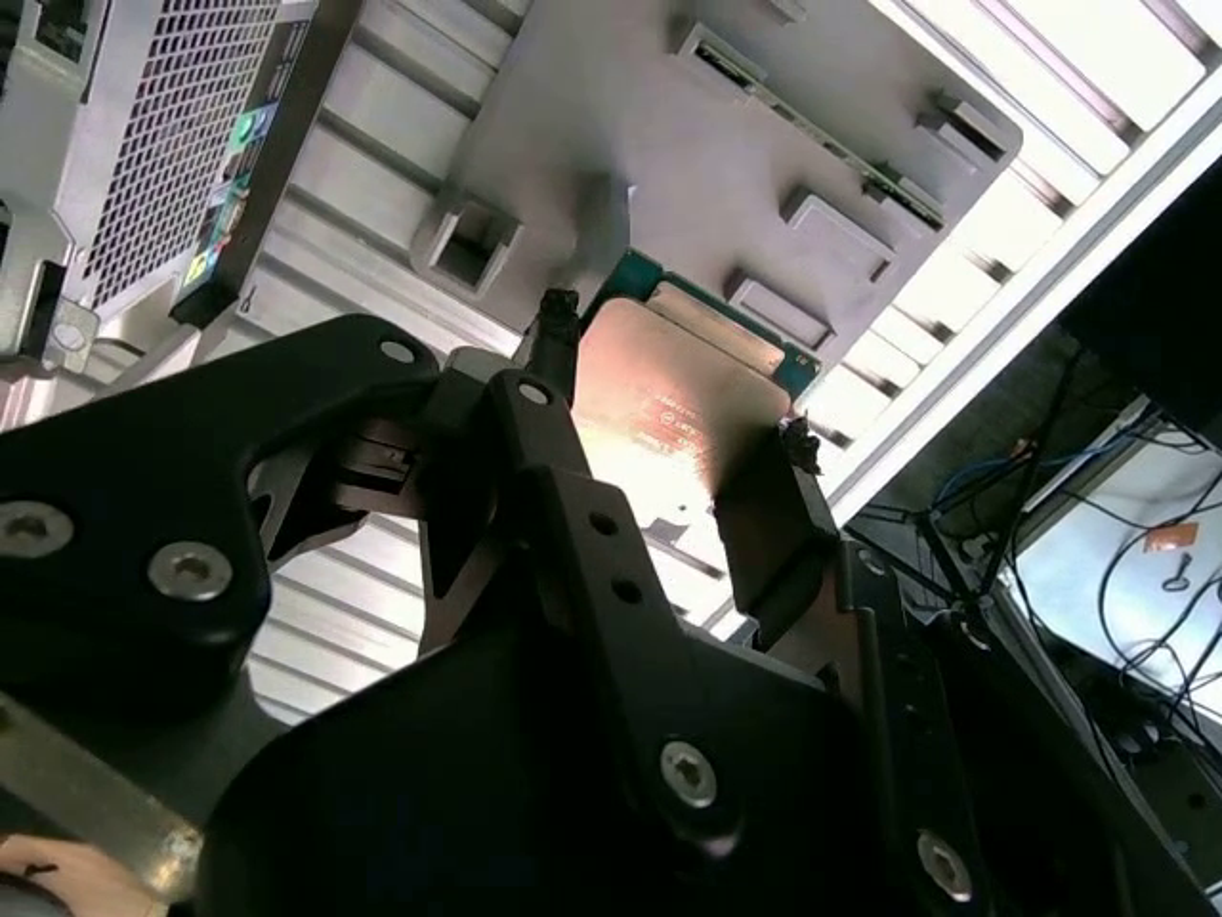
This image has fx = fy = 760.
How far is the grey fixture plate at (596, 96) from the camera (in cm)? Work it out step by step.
Real span ≈ 24.1 cm
Opposite edges: (465, 140), (977, 197)
Span in pixels = √((977 - 465)² + (197 - 140)²) = 515 px
Depth = focal length × real span / span in pixels = 760 × 24.1 / 515 = 35.6 cm
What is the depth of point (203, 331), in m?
0.343
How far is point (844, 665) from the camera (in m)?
0.094
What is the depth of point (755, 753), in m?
0.075
